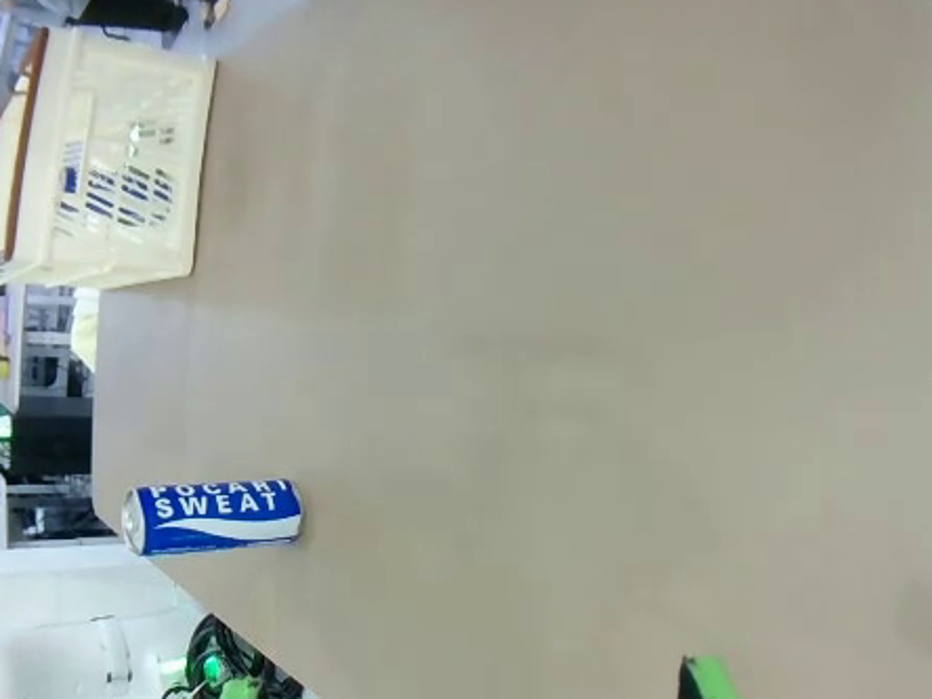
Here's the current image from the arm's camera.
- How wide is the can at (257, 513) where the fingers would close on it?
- Roughly 46 mm.
